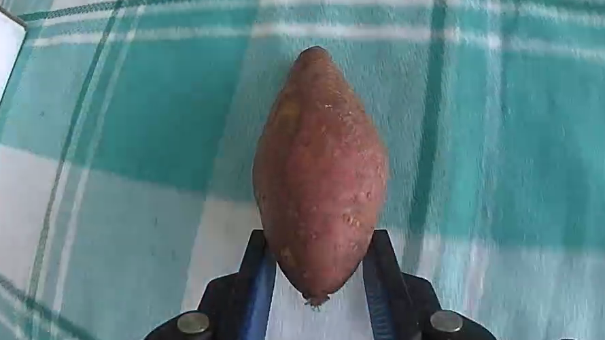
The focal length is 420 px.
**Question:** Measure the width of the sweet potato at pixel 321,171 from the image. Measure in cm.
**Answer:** 4.2 centimetres

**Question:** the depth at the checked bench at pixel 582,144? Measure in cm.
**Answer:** 12.9 centimetres

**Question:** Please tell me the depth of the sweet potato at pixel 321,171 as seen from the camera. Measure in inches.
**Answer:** 4.5 inches

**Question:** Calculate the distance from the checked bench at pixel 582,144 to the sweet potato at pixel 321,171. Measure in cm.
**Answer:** 9.5 centimetres

